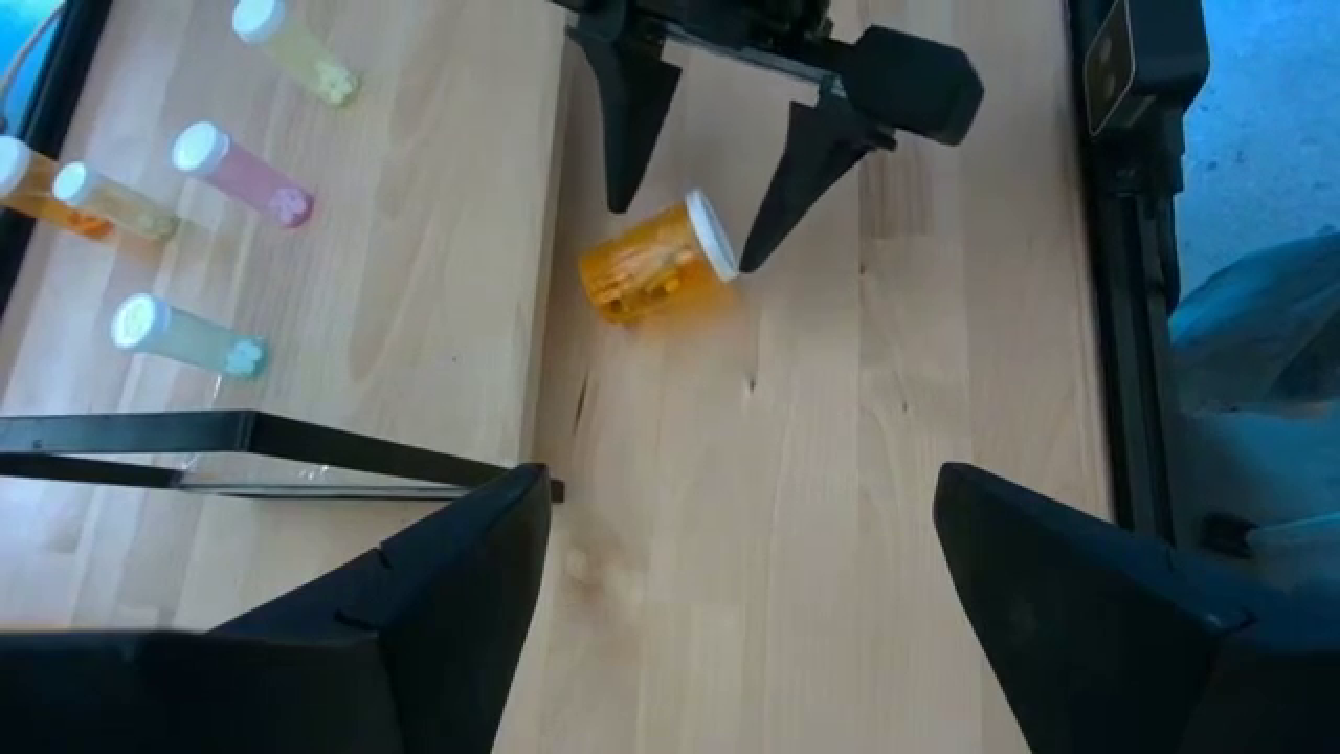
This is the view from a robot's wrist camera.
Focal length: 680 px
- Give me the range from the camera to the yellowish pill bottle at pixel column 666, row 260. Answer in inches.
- 12.4 inches.
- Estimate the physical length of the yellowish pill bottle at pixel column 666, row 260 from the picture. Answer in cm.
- 7.1 centimetres.
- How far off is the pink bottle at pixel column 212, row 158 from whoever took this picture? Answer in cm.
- 32.3 centimetres.
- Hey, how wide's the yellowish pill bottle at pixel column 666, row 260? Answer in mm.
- 38 millimetres.
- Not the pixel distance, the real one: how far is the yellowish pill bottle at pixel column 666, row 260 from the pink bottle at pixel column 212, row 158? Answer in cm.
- 22.5 centimetres.
